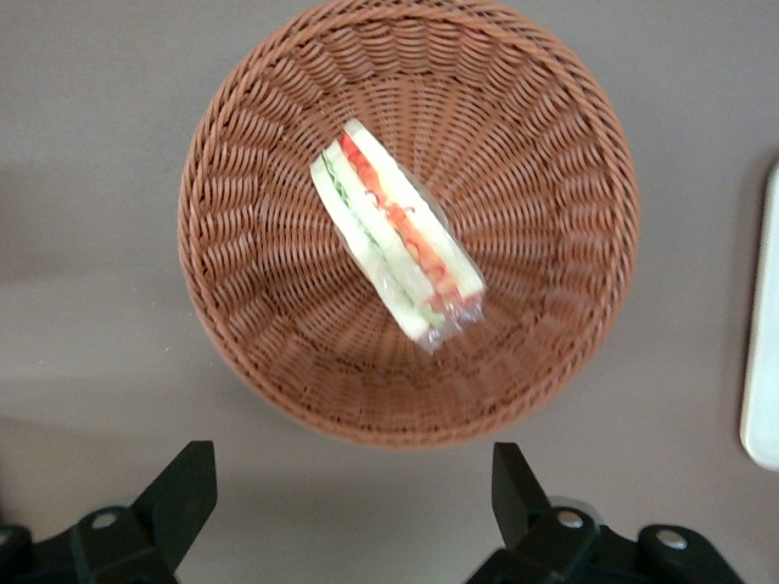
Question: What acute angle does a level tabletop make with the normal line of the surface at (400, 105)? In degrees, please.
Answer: 87

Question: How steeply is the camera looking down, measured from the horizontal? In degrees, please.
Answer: 76

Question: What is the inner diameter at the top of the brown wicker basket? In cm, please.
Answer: 27

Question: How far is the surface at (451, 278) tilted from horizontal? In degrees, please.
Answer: 28

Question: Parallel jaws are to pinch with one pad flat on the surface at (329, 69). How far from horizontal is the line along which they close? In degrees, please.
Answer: 28

